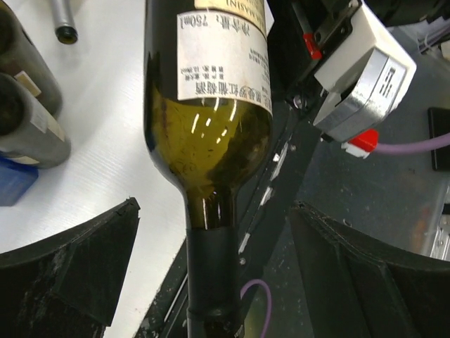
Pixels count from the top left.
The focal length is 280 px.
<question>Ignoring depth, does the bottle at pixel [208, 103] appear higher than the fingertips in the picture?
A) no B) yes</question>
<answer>B) yes</answer>
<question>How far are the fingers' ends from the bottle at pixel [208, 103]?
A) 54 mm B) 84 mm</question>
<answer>A) 54 mm</answer>
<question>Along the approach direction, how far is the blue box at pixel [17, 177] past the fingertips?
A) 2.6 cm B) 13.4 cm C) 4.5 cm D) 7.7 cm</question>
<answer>B) 13.4 cm</answer>
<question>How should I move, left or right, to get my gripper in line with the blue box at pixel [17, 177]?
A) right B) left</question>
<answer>B) left</answer>
